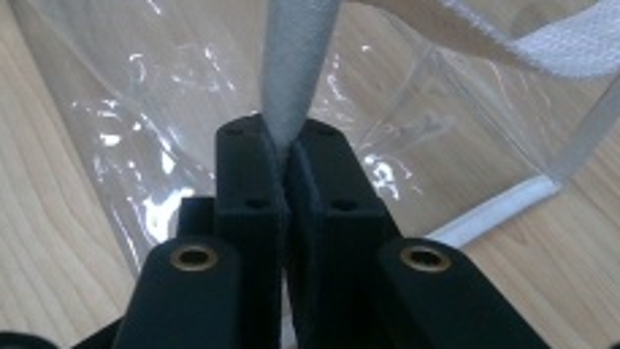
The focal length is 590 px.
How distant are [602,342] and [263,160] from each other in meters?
0.213

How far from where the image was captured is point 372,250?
3.24 inches

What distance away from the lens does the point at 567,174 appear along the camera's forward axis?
303 mm

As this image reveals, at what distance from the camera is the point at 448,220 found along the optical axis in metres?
0.272

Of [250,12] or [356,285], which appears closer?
[356,285]

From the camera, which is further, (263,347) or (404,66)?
(404,66)

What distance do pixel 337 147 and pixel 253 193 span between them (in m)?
0.024

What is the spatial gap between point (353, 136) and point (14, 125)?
155mm

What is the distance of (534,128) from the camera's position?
0.318 m

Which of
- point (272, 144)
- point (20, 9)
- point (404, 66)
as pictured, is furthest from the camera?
point (404, 66)

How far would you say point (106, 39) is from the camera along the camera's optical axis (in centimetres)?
28.7

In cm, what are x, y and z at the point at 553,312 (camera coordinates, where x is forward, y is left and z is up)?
(25.9, -9.6, -5.5)

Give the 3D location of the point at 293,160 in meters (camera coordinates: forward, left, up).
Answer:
(0.105, 0.003, 0.002)

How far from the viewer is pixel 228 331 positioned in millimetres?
63

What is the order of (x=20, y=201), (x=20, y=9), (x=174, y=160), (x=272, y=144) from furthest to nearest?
(x=20, y=9), (x=174, y=160), (x=20, y=201), (x=272, y=144)

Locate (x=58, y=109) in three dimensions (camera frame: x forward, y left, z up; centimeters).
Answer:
(24.9, 11.3, 2.9)

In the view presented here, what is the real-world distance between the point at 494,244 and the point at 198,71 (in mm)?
158

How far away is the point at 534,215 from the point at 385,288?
23.0cm

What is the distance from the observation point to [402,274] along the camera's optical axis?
7.4 centimetres

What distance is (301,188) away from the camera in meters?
0.093

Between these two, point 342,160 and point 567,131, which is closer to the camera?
point 342,160

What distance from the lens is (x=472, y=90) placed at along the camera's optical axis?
0.325 metres

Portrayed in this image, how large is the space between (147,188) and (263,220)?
0.170 metres
